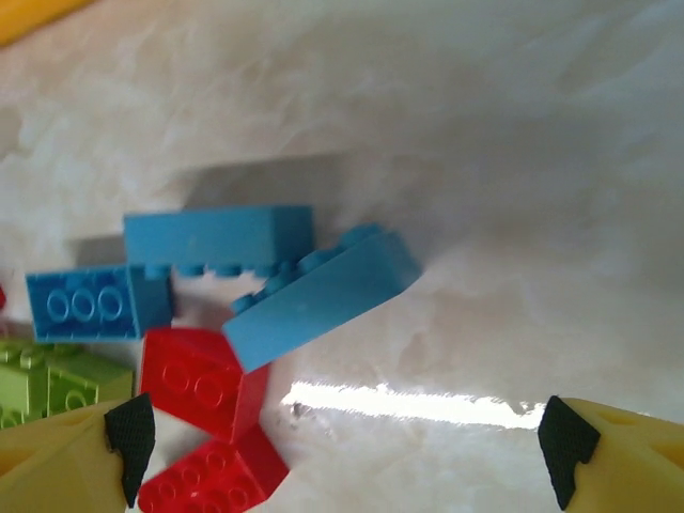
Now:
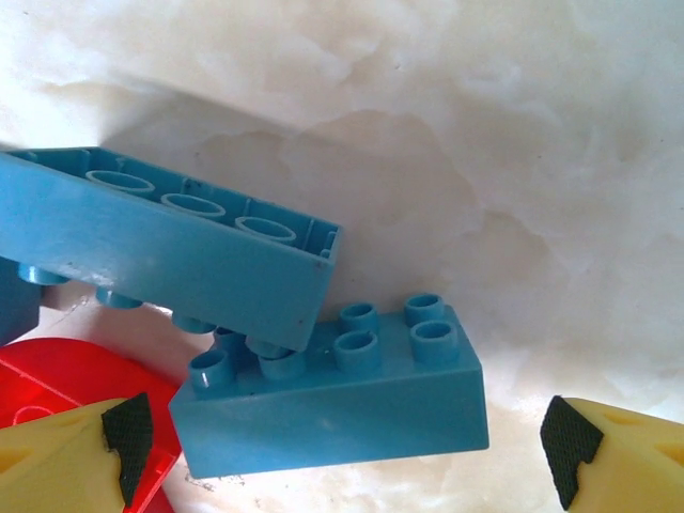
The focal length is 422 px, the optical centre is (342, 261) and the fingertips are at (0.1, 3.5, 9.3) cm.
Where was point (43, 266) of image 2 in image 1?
[154, 263]
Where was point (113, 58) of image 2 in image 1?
[176, 165]
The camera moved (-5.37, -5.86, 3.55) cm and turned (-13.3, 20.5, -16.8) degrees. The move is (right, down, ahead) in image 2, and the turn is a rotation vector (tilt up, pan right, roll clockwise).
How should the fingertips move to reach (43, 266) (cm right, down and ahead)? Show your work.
Same point in image 1: (154, 263)
Lens distortion: small
Without the rotation = (154, 263) rotated by (13.3, -20.5, 16.8) degrees = (-60, 48)
Shift in y = 48 - 266 = -218 px
Pixels from centre = 48 - 261 = -213 px
Depth = (focal length * move down - pixels from centre * move ahead) / shift = (422 * (-5.86) - (-213) * 3.55) / (-218) = (-2472.92 - (-756.15)) / (-218) = -1716.77 / (-218) = 7.9 cm
Right of the camera = (x - centre x) * depth / focal length = (43 - 342) * 7.9 / 422 = -5.6 cm
Down from the camera = (y - centre y) * depth / focal length = (266 - 261) * 7.9 / 422 = 0.1 cm
From the fingertips = (right, down, depth) - fingertips = (-5.6, 0.1, 7.9) - (0.1, 3.5, 9.3) = (-5.7, -3.4, -1.4) cm
Would the fingertips close on that exact spot? no
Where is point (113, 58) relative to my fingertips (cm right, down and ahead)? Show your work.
Same point in image 1: (176, 165)
Lens distortion: small
Without the rotation = (176, 165) rotated by (13.3, -20.5, 16.8) degrees = (0, -76)
Shift in y = -76 - 58 = -134 px
Pixels from centre = -76 - 261 = -337 px
Depth = (focal length * move down - pixels from centre * move ahead) / shift = (422 * (-5.86) - (-337) * 3.55) / (-134) = (-2472.92 - (-1196.35)) / (-134) = -1276.57 / (-134) = 9.5 cm
Right of the camera = (x - centre x) * depth / focal length = (113 - 342) * 9.5 / 422 = -5.2 cm
Down from the camera = (y - centre y) * depth / focal length = (58 - 261) * 9.5 / 422 = -4.6 cm
From the fingertips = (right, down, depth) - fingertips = (-5.2, -4.6, 9.5) - (0.1, 3.5, 9.3) = (-5.3, -8.1, 0.2) cm
Would the fingertips close on that exact spot? no
